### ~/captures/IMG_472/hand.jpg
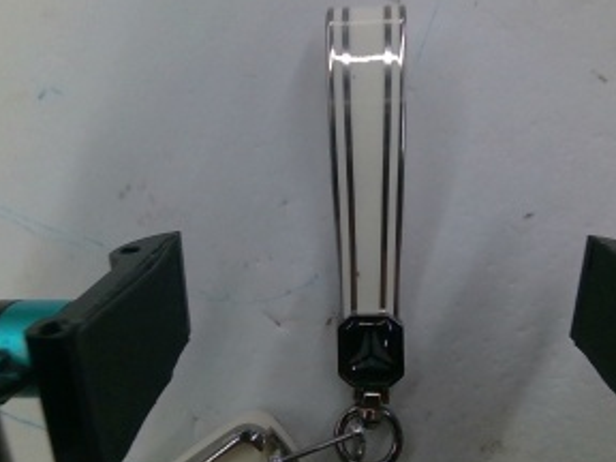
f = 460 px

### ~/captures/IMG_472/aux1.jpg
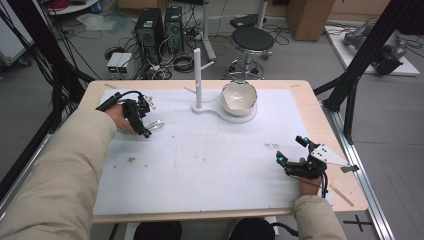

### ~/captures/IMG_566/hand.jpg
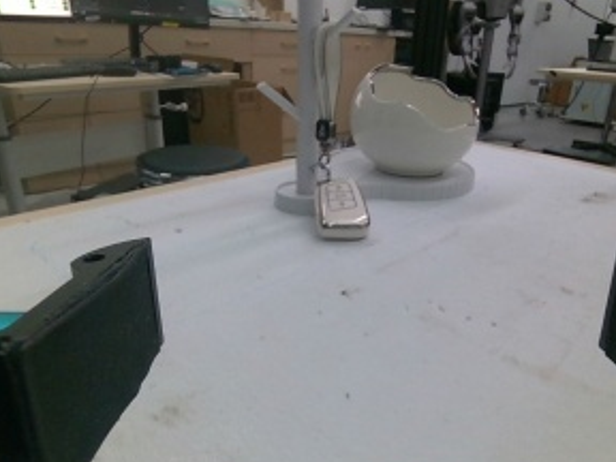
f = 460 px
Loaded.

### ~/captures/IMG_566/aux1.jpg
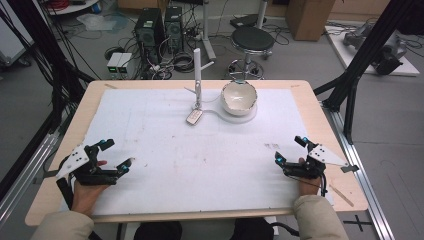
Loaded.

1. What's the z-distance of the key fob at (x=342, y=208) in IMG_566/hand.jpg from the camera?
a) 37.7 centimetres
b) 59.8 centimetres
a
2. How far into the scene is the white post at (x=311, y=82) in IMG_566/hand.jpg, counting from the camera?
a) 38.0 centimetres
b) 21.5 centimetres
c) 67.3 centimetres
a
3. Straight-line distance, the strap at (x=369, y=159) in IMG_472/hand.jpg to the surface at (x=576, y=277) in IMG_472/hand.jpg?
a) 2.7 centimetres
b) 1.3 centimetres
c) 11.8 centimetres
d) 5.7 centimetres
d
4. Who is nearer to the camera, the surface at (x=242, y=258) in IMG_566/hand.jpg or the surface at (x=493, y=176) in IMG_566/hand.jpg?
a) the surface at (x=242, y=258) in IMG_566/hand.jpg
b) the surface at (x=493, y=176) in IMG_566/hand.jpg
a
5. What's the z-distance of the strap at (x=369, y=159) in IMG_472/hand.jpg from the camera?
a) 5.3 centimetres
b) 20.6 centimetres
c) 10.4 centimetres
c
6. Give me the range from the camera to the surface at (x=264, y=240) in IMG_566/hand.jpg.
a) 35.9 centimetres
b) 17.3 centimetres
a
